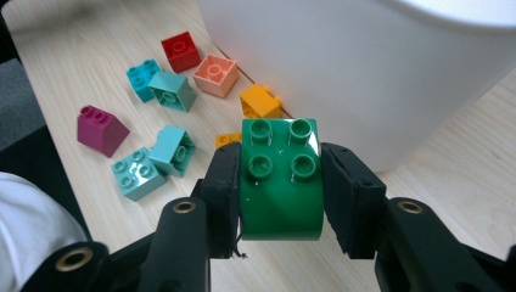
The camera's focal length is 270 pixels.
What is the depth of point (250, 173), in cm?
9.6
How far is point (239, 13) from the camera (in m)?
0.190
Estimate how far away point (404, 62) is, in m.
0.107
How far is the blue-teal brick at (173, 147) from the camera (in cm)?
21.8
